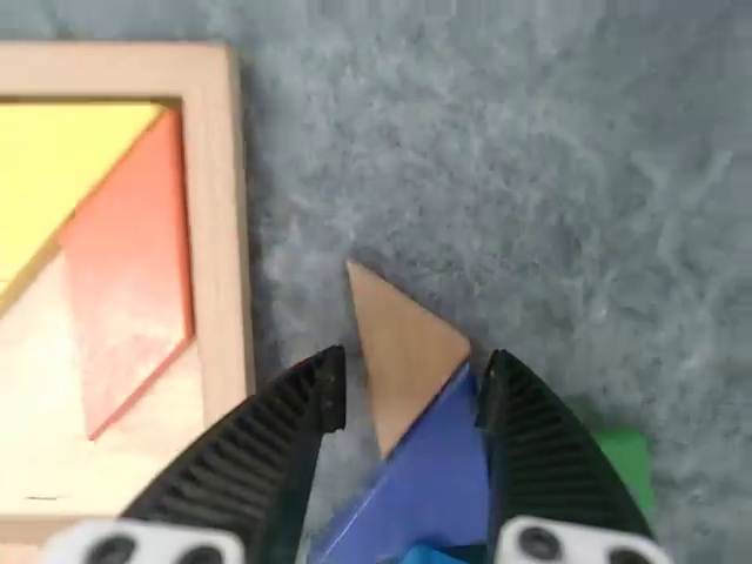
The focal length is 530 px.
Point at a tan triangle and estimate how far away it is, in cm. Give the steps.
Pixel: (400, 334)
Edges: (366, 359), (469, 342)
Apparent span = √((469 − 366)² + (359 − 342)²) = 104 px
True span ≈ 2.3 cm
Depth = focal length × true span / apparent span = 530 × 2.3 / 104 = 11.7 cm
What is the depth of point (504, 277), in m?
0.119
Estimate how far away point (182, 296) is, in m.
0.112
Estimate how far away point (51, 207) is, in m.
0.107
